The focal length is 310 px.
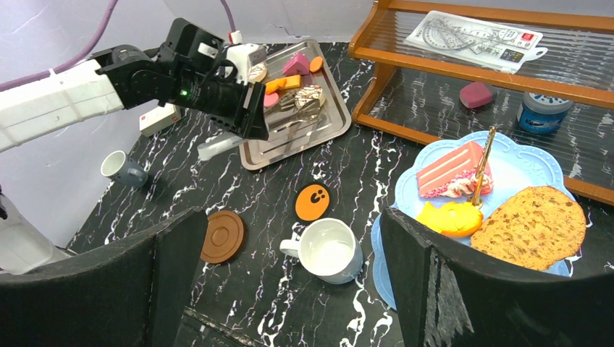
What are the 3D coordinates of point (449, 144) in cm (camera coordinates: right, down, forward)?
(15.5, -3.6, 34.3)

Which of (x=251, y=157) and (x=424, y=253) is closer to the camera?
(x=424, y=253)

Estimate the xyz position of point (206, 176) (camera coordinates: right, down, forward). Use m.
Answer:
(-0.235, -0.002, 0.732)

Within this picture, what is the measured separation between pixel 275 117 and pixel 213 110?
0.255 m

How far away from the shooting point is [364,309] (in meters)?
0.488

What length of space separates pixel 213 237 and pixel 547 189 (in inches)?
21.68

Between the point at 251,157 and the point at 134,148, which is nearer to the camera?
the point at 251,157

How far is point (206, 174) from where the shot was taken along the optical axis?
2.412 feet

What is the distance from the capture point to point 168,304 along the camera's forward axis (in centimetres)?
10.9

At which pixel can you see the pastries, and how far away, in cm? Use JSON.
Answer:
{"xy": [293, 79], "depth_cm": 77.2}

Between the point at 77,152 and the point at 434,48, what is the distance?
86.0 centimetres

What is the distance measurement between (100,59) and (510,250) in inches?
19.92

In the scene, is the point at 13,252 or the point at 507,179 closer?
the point at 507,179

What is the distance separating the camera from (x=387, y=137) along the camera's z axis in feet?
2.044

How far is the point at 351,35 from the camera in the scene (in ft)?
2.616

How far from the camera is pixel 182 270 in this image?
121 mm

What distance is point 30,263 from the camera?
44.7 centimetres

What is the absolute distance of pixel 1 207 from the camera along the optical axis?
1.261ft
